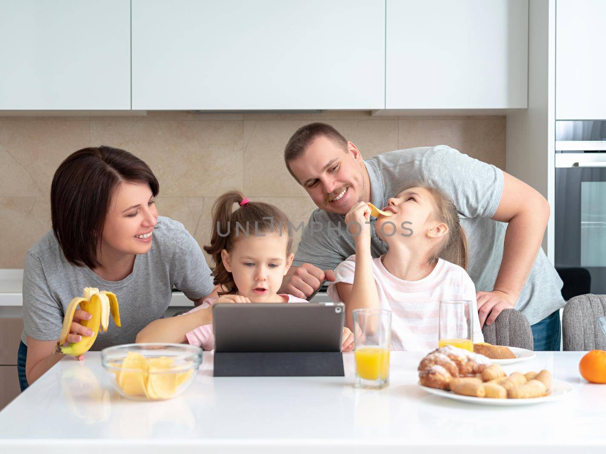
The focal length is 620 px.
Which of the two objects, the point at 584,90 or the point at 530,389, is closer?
the point at 530,389

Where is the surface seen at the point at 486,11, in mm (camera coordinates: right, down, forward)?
(800, -939, 2696)

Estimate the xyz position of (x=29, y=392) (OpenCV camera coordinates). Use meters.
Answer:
(-0.44, 0.27, 1.00)

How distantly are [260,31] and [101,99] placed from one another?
752 mm

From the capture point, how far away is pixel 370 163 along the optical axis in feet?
6.74

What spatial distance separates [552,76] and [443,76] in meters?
0.45

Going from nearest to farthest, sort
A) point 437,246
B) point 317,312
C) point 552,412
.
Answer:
point 552,412 → point 317,312 → point 437,246

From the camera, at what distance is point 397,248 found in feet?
5.62

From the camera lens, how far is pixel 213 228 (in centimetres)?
166

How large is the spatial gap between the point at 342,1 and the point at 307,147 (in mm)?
1068

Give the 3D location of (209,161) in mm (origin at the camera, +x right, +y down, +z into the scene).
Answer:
(-466, -326, 3118)

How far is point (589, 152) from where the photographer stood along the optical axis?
2558 millimetres

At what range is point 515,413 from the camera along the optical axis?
0.89m

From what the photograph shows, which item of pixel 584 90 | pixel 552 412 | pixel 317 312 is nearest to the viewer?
pixel 552 412

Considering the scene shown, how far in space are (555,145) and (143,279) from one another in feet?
5.76

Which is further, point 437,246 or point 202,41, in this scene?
point 202,41

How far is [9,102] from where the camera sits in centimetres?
271

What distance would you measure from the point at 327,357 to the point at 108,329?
2.89ft

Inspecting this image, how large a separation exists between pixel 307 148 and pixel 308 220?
1.24 m

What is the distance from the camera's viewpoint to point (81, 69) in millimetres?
2694

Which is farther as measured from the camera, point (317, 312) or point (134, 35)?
point (134, 35)

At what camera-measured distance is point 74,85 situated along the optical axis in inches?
106

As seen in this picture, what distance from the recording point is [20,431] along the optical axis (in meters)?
0.81
